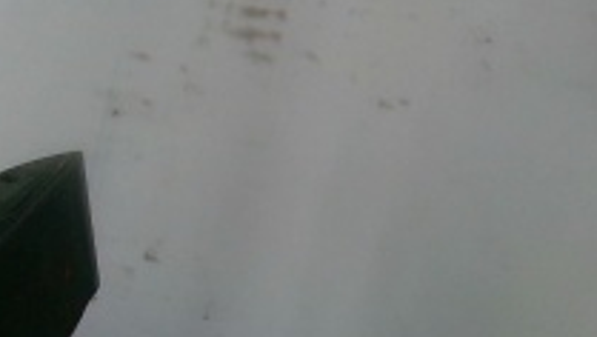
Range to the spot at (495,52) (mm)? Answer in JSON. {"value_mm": 320}
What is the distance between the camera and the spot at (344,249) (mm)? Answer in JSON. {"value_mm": 329}
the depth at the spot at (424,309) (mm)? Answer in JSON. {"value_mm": 333}
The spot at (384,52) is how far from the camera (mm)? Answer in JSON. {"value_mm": 319}
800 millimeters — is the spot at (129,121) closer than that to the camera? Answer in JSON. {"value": true}
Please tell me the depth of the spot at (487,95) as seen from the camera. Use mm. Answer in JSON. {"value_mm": 322}
